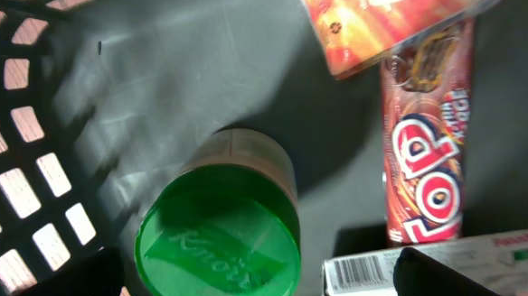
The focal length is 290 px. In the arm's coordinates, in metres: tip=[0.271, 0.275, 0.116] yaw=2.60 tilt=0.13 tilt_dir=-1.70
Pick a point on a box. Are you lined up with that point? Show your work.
Box: at (498, 259)
Where the gripper would land: (255, 236)
Gap right in the image ≈ 0.132 m
Gap up in the image ≈ -0.041 m
Image right, in the arm's axes = (cos(yaw), sin(yaw)) = (cos(2.60), sin(2.60)) = (-0.857, 0.516)
Image up, in the arm's axes = (-sin(yaw), cos(yaw)) = (-0.516, -0.857)
Move = gap right × image right + gap up × image up = 0.132 × (-0.857, 0.516) + (-0.041) × (-0.516, -0.857) = (-0.092, 0.103) m
Target = tip + move = (0.271, 0.275) + (-0.092, 0.103) = (0.179, 0.378) m
Distance to move = √((-0.092)² + 0.103²) = 0.138 m
Lined up (within 0.02 m)? 0.138 ≥ 0.02, so no
